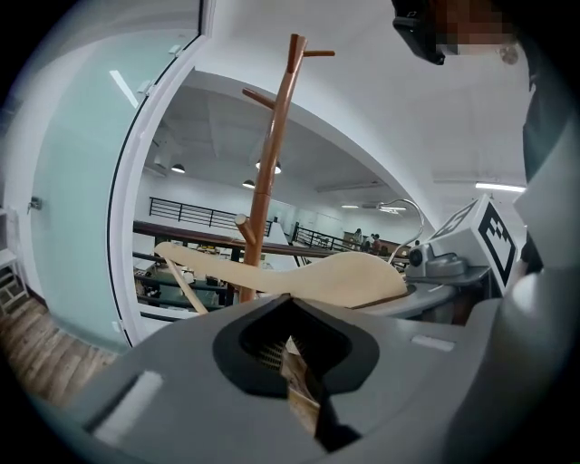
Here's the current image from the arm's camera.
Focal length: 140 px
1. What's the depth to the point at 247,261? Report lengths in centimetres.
Around 26.1 centimetres.
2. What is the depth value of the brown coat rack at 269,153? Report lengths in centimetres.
Around 23.5 centimetres.
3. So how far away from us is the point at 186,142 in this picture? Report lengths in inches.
Around 151.3 inches.
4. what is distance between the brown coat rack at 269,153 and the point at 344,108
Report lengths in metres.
Around 1.673 metres.
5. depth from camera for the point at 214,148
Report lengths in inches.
Around 180.5 inches.
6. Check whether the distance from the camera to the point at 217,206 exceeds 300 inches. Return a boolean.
False
